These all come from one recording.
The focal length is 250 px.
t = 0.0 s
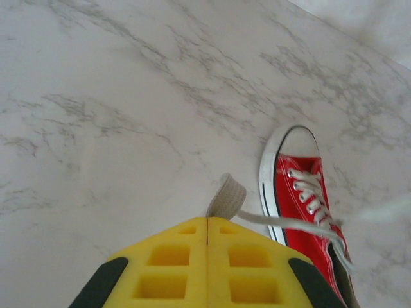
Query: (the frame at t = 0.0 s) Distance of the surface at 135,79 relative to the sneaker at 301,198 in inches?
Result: 9.6 inches
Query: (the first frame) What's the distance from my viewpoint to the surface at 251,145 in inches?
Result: 13.4 inches
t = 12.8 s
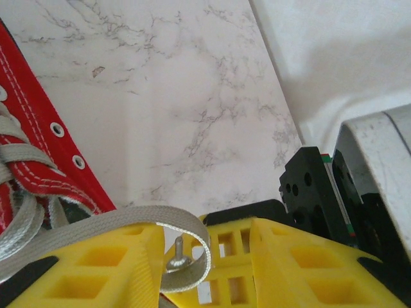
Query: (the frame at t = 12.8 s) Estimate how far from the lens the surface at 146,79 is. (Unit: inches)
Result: 9.2 inches
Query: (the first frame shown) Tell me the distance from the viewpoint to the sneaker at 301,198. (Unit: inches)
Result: 11.9 inches
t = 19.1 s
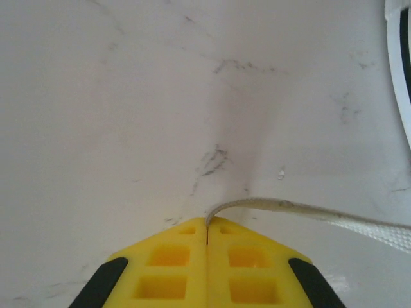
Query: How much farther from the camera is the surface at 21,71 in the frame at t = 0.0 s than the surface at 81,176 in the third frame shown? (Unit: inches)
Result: 5.6 inches
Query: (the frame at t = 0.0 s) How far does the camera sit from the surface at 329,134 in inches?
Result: 16.8 inches
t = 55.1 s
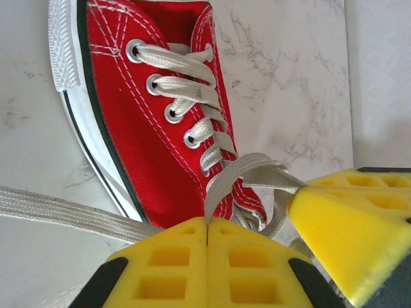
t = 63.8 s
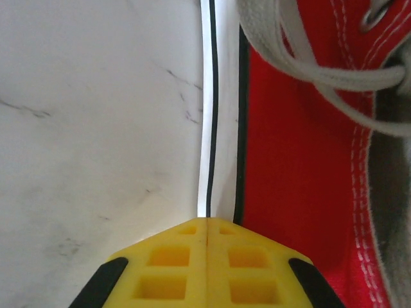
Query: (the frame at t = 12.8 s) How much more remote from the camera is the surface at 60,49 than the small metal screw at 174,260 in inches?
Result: 2.5 inches
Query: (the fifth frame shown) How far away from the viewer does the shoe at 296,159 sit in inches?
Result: 3.8 inches
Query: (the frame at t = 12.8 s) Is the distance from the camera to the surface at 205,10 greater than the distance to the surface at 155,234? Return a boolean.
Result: true
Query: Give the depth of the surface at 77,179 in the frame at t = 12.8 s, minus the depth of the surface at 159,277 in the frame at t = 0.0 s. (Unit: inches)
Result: 2.5 inches
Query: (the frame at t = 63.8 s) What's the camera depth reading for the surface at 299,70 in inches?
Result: 3.4 inches
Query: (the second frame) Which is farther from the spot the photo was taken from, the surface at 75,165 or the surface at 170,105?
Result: the surface at 170,105
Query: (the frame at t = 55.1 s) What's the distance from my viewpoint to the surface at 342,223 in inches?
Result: 3.3 inches
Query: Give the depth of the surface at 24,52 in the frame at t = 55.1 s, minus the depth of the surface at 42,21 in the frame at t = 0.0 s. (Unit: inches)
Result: -6.1 inches
